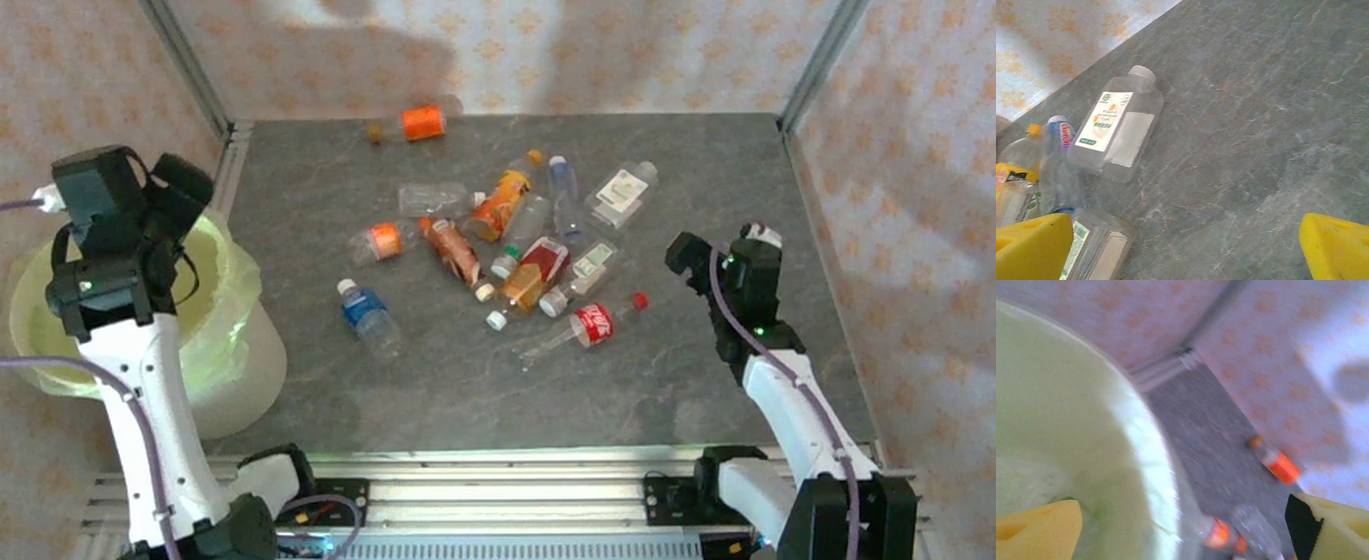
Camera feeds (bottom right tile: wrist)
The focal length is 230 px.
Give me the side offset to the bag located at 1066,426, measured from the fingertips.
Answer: 5.1 in to the left
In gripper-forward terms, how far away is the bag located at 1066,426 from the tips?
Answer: 6.0 in
